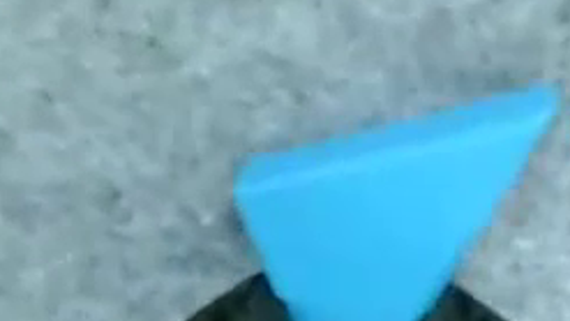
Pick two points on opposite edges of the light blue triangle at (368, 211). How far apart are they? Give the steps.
True size ≈ 2.3 cm
Opposite edges: (276, 150), (455, 268)
Apparent size = √((455 - 276)² + (268 - 150)²) = 214 px
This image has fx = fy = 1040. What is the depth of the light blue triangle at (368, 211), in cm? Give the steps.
Depth = focal length × true size / apparent size = 1040 × 2.3 / 214 = 11.2 cm
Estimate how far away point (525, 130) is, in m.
0.10
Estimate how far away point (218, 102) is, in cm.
11.0
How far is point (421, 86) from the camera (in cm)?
10.8
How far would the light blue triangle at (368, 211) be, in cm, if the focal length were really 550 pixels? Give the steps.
Depth = focal length × true size / apparent size = 550 × 2.3 / 214 = 5.9 cm
